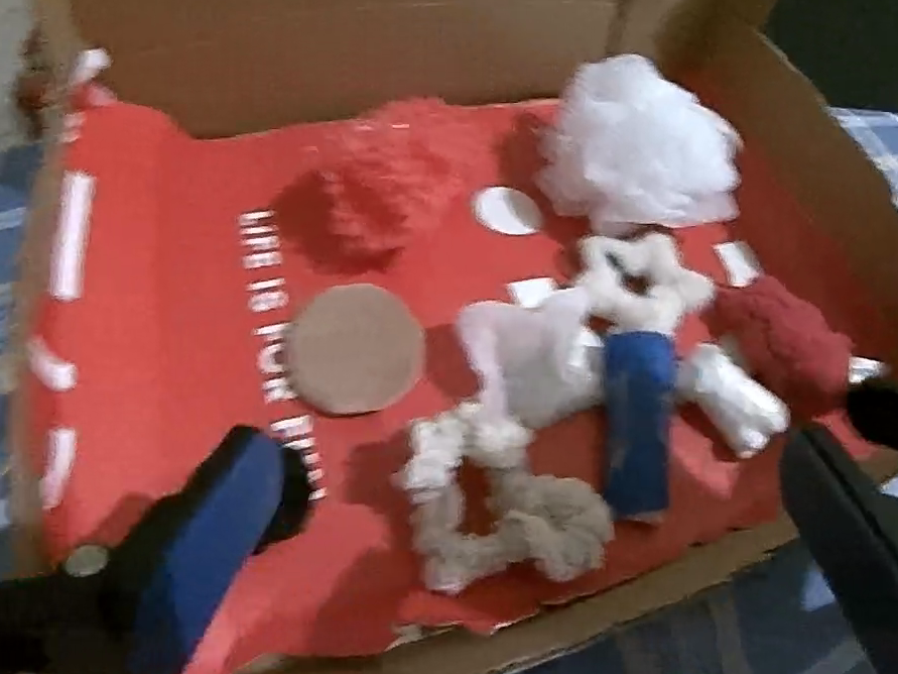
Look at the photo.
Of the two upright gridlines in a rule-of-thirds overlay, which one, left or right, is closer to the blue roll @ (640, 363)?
right
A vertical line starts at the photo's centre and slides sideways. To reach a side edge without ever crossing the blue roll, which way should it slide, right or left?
left
